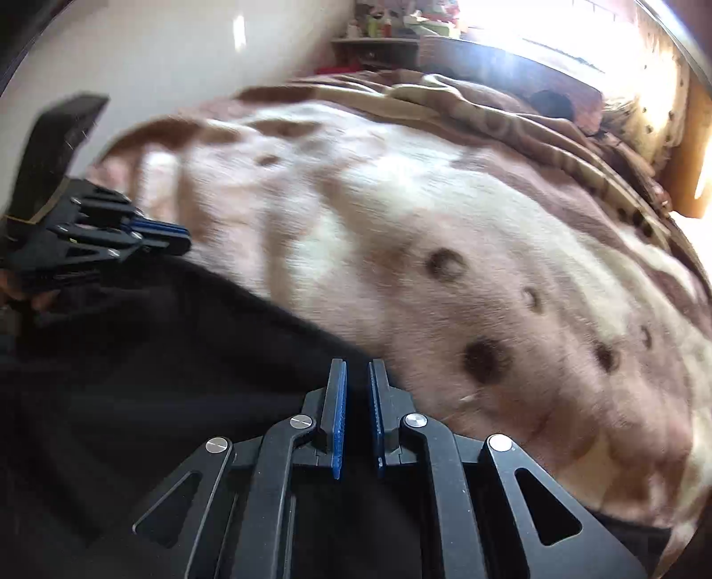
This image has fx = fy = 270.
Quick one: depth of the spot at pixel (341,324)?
7.5 inches.
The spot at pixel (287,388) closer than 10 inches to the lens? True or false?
True.
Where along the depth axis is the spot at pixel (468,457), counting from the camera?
2.4 inches.
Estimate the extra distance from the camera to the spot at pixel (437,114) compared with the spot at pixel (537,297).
11.0 inches.
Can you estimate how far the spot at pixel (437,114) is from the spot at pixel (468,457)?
24.6 inches.
